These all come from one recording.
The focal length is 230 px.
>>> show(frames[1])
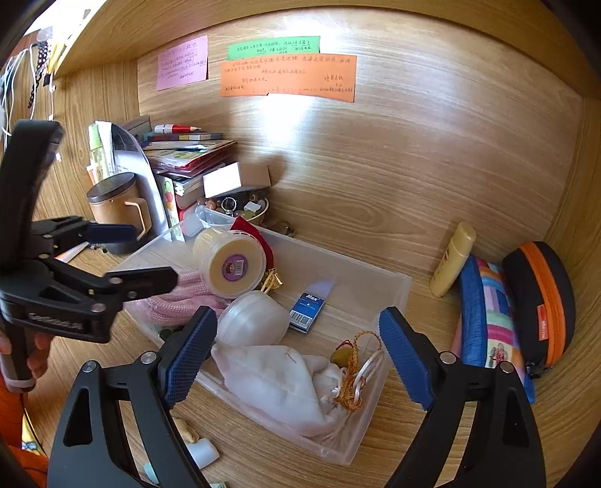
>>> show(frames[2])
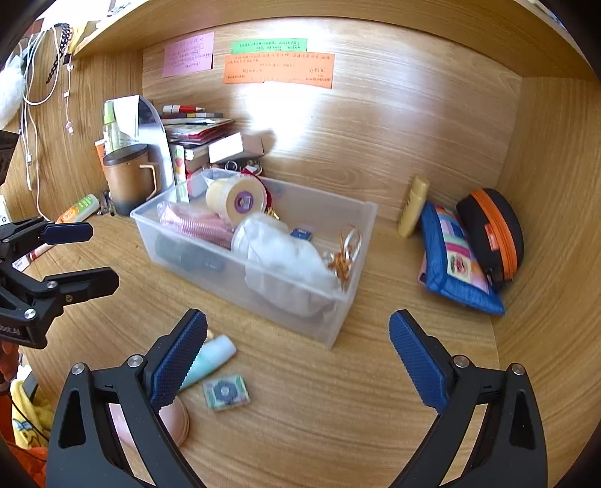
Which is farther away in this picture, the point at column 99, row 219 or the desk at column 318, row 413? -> point at column 99, row 219
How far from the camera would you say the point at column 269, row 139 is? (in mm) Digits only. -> 391
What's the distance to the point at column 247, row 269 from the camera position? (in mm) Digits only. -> 179
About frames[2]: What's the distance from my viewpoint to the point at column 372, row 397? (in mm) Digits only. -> 163
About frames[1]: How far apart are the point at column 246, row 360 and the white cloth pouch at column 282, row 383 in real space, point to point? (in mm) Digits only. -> 22
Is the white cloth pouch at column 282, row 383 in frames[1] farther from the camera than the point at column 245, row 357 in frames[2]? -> No.
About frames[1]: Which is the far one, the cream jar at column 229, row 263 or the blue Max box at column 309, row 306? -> blue Max box
